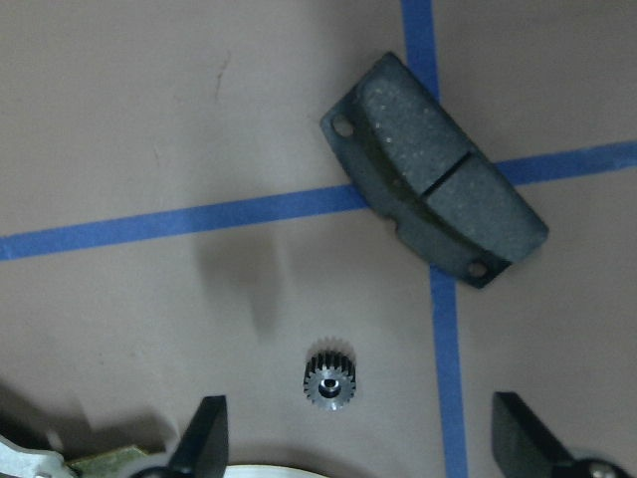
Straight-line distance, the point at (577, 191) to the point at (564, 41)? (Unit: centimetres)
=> 5.4 cm
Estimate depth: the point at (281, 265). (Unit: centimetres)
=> 18.5 cm
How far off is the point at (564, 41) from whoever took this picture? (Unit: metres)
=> 0.157 m
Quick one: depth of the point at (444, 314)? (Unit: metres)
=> 0.189 m
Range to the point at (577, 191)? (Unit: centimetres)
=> 17.3 cm
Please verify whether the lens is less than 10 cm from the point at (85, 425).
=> Nope
